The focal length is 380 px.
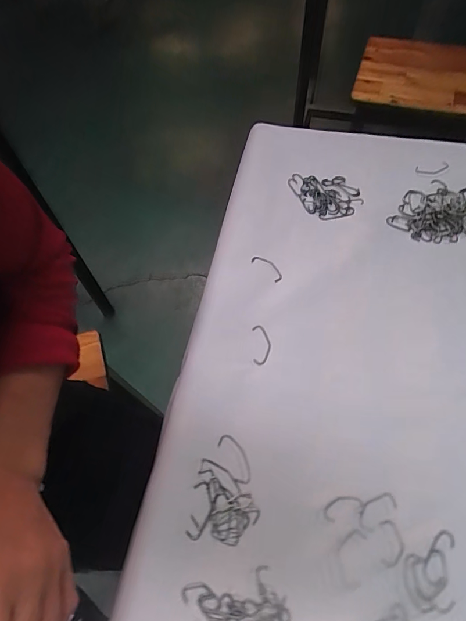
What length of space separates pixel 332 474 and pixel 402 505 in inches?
2.43

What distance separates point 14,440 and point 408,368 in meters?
0.359

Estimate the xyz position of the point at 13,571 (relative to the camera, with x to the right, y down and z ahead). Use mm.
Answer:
(-127, 152, 220)

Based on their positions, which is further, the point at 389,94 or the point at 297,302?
the point at 389,94

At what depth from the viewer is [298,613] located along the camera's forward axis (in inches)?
11.54

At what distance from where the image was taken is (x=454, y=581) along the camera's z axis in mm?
300

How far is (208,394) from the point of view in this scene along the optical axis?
1.237 feet

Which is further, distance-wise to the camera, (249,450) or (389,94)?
(389,94)

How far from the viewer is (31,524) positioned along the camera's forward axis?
24.5 centimetres

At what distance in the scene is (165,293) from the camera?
134.8 cm

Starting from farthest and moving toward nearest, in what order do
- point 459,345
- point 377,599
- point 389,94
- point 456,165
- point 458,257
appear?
1. point 389,94
2. point 456,165
3. point 458,257
4. point 459,345
5. point 377,599

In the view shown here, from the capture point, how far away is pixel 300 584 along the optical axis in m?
0.302

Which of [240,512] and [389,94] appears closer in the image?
[240,512]

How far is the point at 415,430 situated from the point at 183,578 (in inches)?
9.45

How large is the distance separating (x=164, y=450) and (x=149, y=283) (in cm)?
105.8

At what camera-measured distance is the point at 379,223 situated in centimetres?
48.4

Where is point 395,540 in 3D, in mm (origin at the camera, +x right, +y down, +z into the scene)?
(135, 191, 315)

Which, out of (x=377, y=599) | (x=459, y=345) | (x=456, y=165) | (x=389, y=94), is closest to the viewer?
(x=377, y=599)

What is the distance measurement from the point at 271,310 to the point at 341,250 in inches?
5.17

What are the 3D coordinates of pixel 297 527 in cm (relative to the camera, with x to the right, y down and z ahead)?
(5.5, 18.5, 32.3)

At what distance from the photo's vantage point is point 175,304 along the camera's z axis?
133.5cm

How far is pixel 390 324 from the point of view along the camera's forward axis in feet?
1.378

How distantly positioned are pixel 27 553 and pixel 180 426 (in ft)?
0.513
